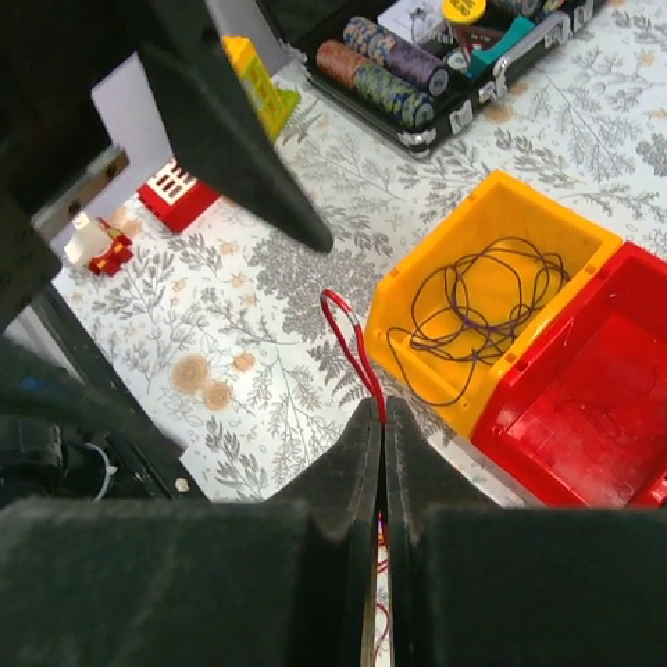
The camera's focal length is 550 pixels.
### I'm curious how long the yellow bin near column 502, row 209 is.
Roughly 17.6 cm at its longest.

